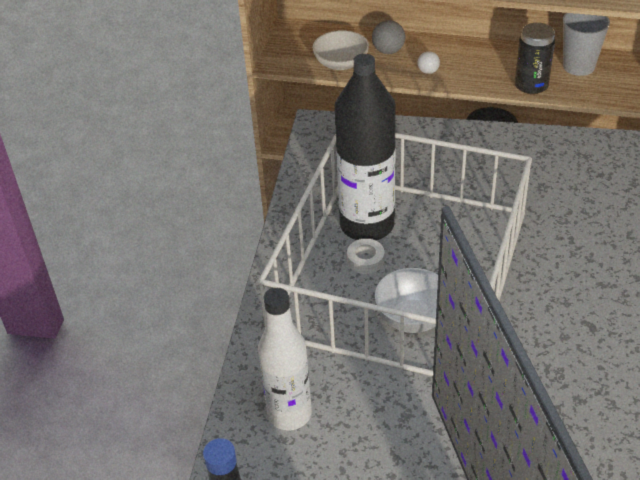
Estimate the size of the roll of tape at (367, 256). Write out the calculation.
Physical size ~ 5.5 cm
Opposite edges: (347, 256), (383, 256)
Size in the image = 383 - 347 = 36 px
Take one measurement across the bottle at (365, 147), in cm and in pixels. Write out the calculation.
Physical size ~ 8.5 cm
Opposite edges: (336, 147), (394, 147)
Size in the image = 394 - 336 = 58 px
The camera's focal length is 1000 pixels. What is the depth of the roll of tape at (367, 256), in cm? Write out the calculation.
Depth = focal length * physical size / size in the image = 1000 * 5.5 / 36 = 152.8 cm
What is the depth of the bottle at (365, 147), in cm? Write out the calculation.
Depth = focal length * physical size / size in the image = 1000 * 8.5 / 58 = 146.6 cm
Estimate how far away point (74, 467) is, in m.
2.099
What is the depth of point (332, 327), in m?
1.378
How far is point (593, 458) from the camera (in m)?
1.276
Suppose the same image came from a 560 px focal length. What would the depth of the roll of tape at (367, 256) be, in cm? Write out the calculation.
Depth = focal length * physical size / size in the image = 560 * 5.5 / 36 = 85.6 cm
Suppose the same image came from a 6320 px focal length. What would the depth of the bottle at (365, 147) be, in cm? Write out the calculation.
Depth = focal length * physical size / size in the image = 6320 * 8.5 / 58 = 926.2 cm
